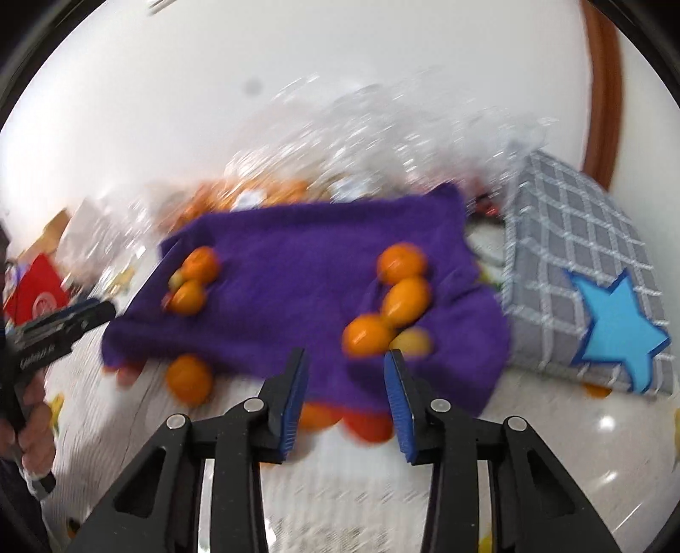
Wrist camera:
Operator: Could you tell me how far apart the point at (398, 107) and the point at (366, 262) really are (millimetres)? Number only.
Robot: 228
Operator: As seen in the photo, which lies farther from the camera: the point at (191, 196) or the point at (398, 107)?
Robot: point at (191, 196)
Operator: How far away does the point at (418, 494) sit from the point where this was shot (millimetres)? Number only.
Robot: 117
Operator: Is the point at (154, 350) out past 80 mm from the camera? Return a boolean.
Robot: True
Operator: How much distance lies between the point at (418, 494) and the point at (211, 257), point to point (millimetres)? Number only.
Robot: 287
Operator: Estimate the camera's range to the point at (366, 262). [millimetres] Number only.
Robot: 264
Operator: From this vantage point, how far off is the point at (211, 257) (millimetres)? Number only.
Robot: 260
